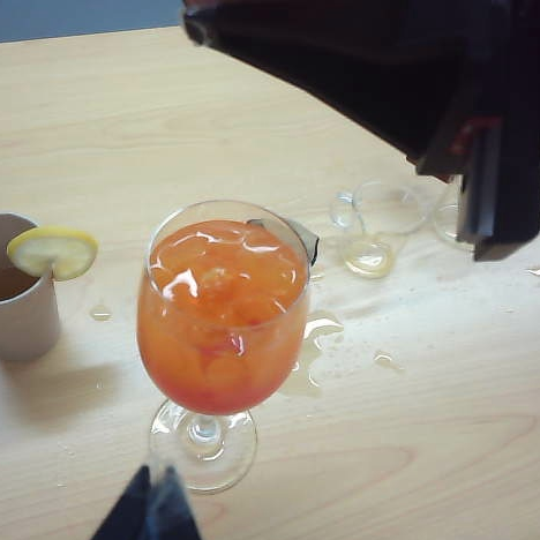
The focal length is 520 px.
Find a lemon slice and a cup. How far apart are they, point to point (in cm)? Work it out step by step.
Lemon slice: pixel (66, 250), depth ≈ 32.6 cm
Cup: pixel (15, 317), depth ≈ 33.1 cm
Difference across the image ≈ 5.4 cm
Depth difference = 33.1 − 32.6 = 0.5 cm
Straight-line distance = √(difference across the image² + depth difference²) = √(5.4² + 0.5²) = 5.4 cm
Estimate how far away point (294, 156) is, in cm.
54.8
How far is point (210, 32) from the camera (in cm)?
14.5
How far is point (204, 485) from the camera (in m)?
0.345
